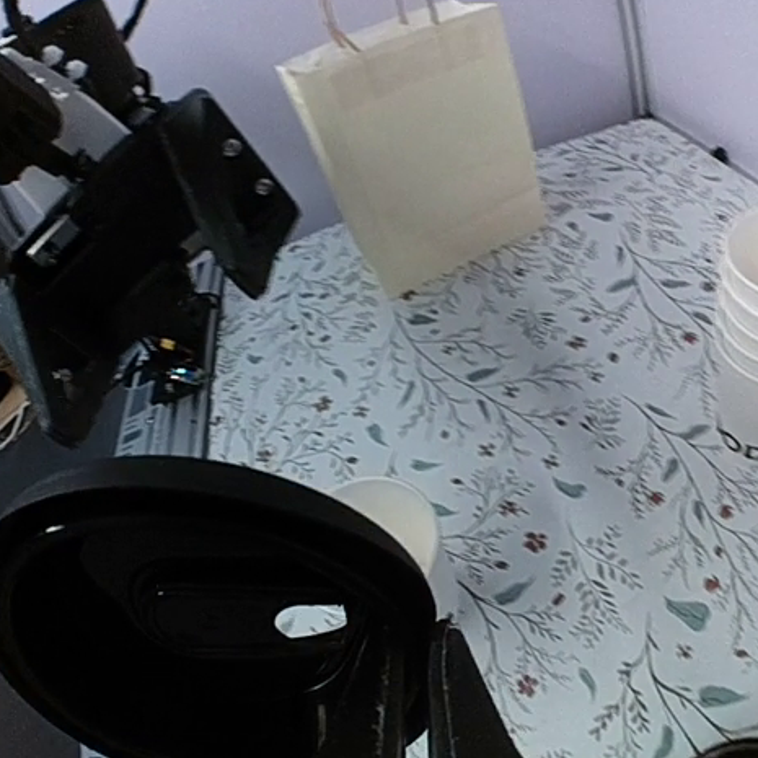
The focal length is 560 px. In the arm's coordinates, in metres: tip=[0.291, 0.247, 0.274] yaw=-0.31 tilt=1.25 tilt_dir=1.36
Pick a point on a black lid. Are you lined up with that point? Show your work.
Black lid: pixel (136, 581)
Spot straight below the gripper: (415, 650)
Offset right in the image ≈ -0.047 m
Offset up in the image ≈ 0.007 m
Image right, in the arm's axes = (cos(yaw), sin(yaw)) = (cos(-0.31), sin(-0.31)) = (0.952, -0.305)
Image up, in the arm's axes = (-sin(yaw), cos(yaw)) = (0.305, 0.952)
Move = offset right × image right + offset up × image up = -0.047 × (0.952, -0.305) + 0.007 × (0.305, 0.952) = (-0.043, 0.021) m
Goal = tip + move = (0.291, 0.247) + (-0.043, 0.021) = (0.248, 0.268) m
Distance to move = √((-0.043)² + 0.021²) = 0.048 m
Lined up (within 0.02 m)? 0.048 ≥ 0.02, so no
